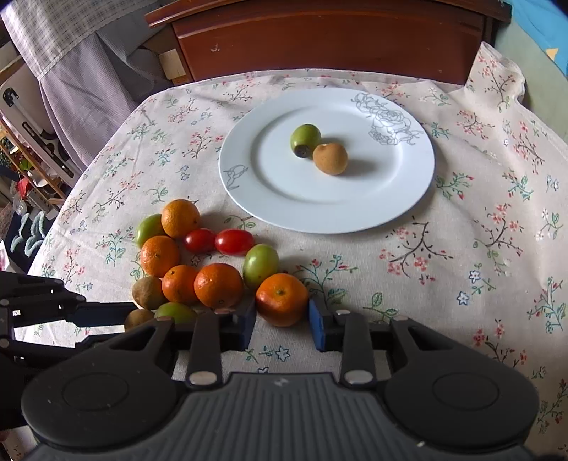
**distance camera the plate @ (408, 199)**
Depth: 18.6 centimetres.

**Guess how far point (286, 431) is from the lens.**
Maybe 4.1 centimetres.

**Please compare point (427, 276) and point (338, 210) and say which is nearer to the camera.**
Point (427, 276), it seems.

